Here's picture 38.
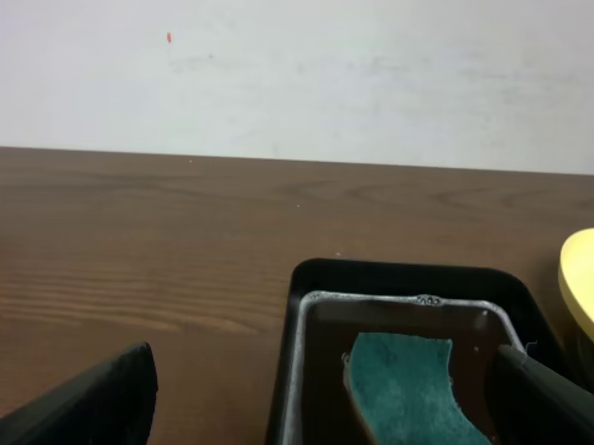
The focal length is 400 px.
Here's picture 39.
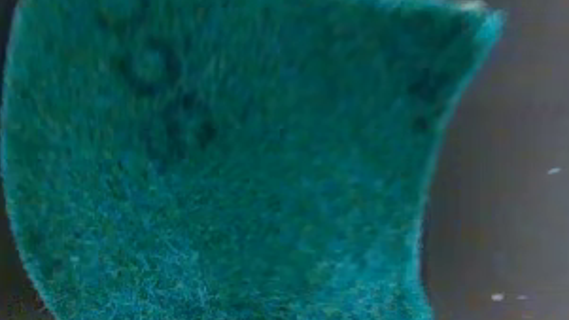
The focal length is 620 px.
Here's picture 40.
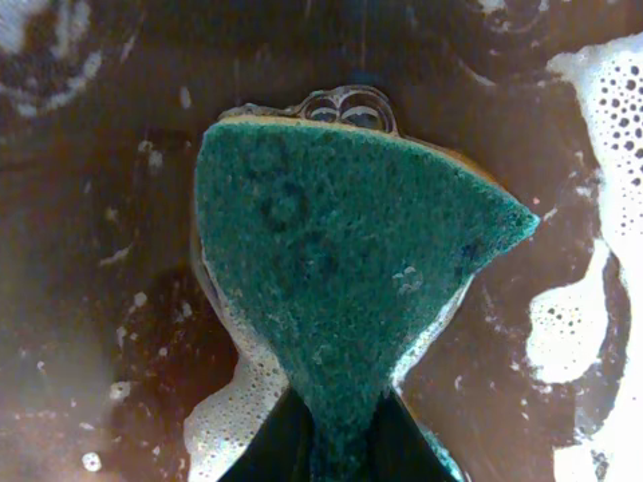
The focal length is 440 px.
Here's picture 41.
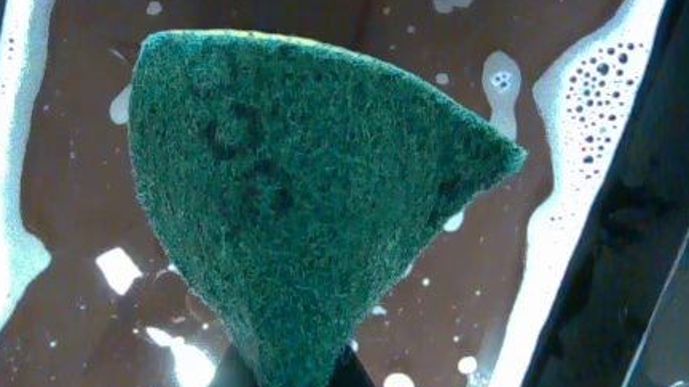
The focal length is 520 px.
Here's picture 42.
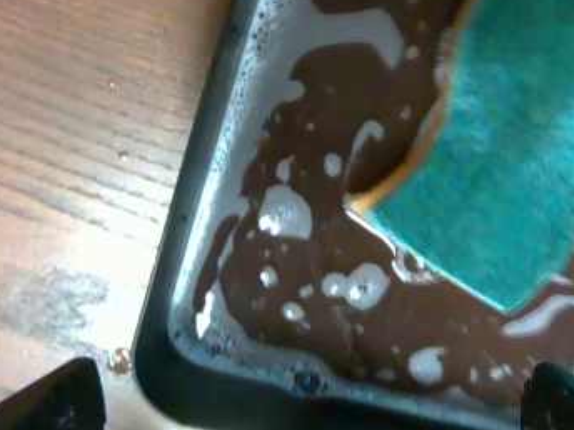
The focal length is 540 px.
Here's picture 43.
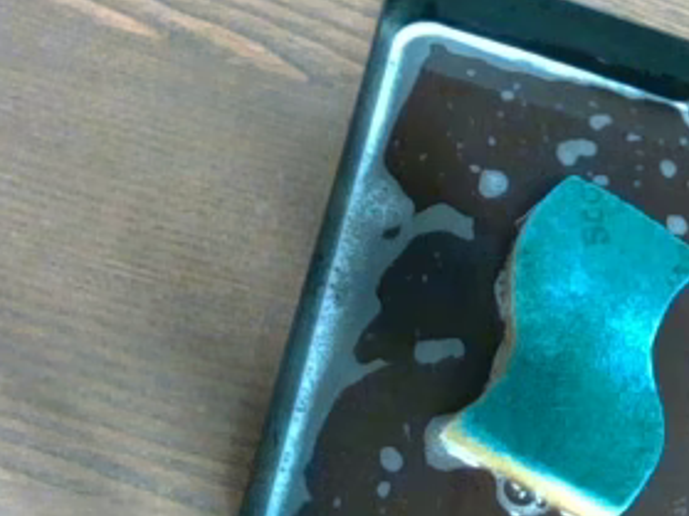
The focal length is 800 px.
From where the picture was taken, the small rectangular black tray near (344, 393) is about 29 centimetres away.
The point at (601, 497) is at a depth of 25 centimetres.
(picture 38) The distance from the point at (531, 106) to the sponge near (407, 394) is 49 centimetres.
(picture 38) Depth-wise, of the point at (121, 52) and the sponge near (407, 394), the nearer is the sponge near (407, 394).
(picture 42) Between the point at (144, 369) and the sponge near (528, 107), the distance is 16 centimetres.
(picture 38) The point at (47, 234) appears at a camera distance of 44 centimetres.
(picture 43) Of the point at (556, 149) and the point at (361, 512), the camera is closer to the point at (361, 512).
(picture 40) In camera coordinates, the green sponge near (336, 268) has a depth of 8 centimetres.
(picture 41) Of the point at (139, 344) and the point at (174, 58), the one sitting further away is the point at (139, 344).
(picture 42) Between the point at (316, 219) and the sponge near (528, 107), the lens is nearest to the sponge near (528, 107).
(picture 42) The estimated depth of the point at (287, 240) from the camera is 20 centimetres.
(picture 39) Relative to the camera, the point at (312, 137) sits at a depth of 9 centimetres.
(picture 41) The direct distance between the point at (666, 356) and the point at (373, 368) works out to 12 centimetres.
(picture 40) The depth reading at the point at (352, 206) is 8 centimetres.
